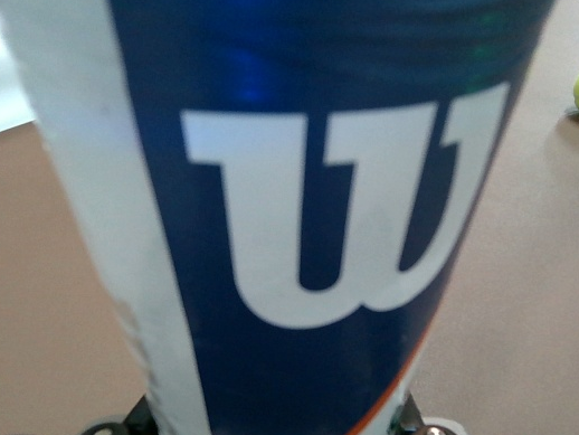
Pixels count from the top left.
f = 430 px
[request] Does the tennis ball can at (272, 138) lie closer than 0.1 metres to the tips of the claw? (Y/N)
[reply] N
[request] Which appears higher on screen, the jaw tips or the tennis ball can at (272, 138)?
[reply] the tennis ball can at (272, 138)
